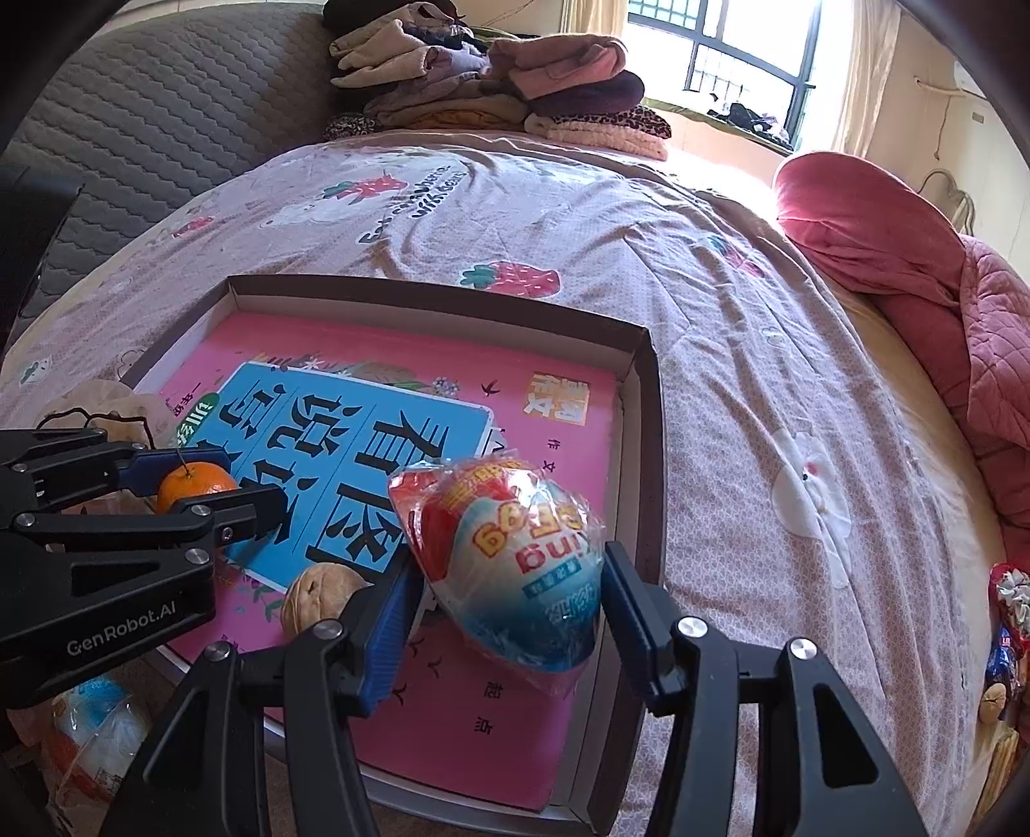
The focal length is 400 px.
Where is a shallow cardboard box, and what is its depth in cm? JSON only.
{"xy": [651, 413], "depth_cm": 17.0}
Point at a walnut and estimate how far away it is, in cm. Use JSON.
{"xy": [319, 596], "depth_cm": 10.5}
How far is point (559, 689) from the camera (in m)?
0.100
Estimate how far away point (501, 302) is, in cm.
21.2
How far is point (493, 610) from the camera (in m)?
0.092
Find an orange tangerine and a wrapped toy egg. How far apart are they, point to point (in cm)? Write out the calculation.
Orange tangerine: at (194, 487), depth ≈ 11.3 cm
Wrapped toy egg: at (515, 561), depth ≈ 9.3 cm
Offset across the image ≈ 12.1 cm
Depth offset = 11.3 - 9.3 = 2.0 cm
Total distance = √(offset across the image² + depth offset²) = √(12.1² + 2.0²) = 12.3 cm
